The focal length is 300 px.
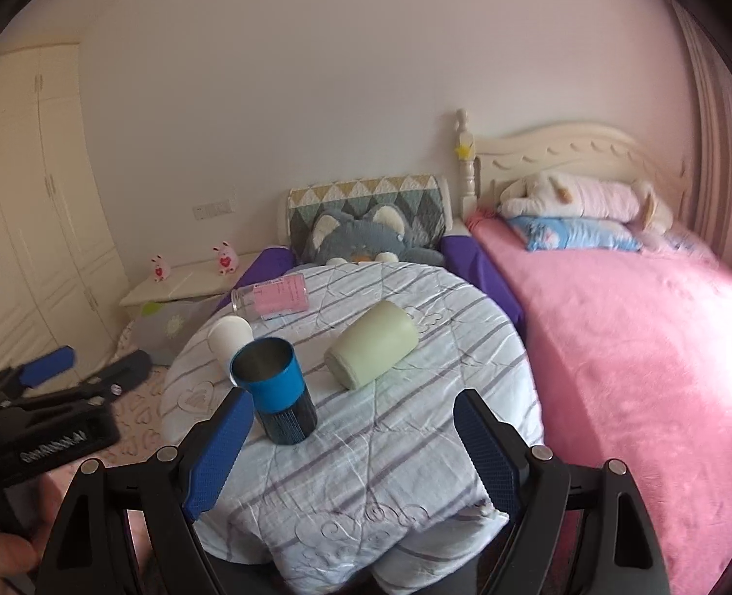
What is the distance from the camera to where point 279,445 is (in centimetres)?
30.0

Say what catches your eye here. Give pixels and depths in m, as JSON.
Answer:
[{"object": "grey plush", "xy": [358, 239], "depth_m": 1.128}, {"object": "striped cloth table", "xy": [397, 448], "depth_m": 0.281}, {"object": "pale green cup", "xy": [371, 344], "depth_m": 0.353}, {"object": "blue metal cup", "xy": [275, 388], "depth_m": 0.254}, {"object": "white cup", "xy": [229, 340], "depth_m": 0.389}, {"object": "pink label", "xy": [270, 296], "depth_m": 0.502}]

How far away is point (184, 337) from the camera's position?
3.581 ft

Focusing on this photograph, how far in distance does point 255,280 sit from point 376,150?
80.8 centimetres

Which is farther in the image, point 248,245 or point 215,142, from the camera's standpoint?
point 248,245

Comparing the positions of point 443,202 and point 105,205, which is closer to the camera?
point 443,202

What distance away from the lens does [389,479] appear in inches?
9.89

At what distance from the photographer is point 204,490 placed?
64 mm

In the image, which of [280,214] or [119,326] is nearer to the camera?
[280,214]

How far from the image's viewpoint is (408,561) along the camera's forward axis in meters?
0.26

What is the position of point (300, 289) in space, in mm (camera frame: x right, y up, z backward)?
(-113, 14, -511)

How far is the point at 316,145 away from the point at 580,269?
123.5cm

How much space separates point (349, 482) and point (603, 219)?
146.8 cm

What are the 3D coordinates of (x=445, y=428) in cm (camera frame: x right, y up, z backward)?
(8.7, -13.9, -29.4)

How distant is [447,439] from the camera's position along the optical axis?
0.924 feet

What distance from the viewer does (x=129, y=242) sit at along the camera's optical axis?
160.1 cm

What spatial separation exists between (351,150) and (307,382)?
3.982 ft

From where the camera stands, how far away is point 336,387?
374mm
